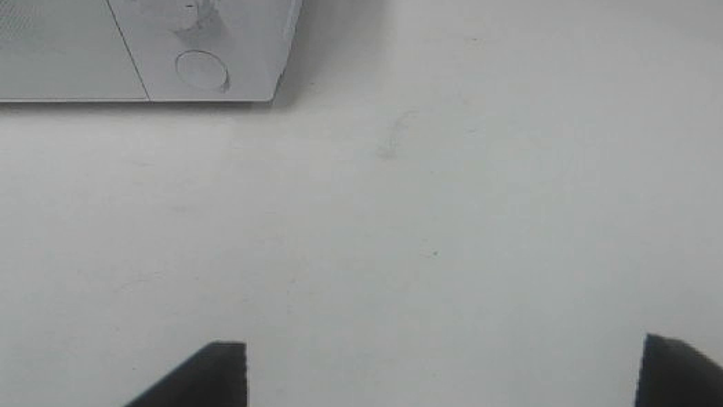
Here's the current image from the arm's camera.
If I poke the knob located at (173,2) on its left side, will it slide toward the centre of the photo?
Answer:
yes
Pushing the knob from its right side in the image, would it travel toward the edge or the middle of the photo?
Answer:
the edge
